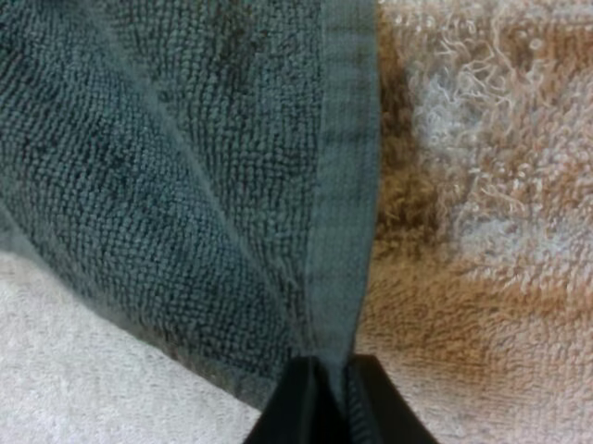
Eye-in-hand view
Q: Let me know the depth of pixel (393, 172). No need to be exact. Say it as you would aloud.
A: fifteen centimetres
Q: Let me know the depth of pixel (395, 324). No need to be exact. Say it as you would aloud.
A: seventeen centimetres
Q: Let me know the depth of pixel (552, 181). No need to be exact. Say it as you would aloud.
A: fifteen centimetres
Q: Let me know the depth of pixel (222, 112). No need to be exact. Say it as you would aloud.
A: fourteen centimetres
Q: Let me know the depth of pixel (239, 40). No need to be exact. Say it as you would aloud.
A: thirteen centimetres
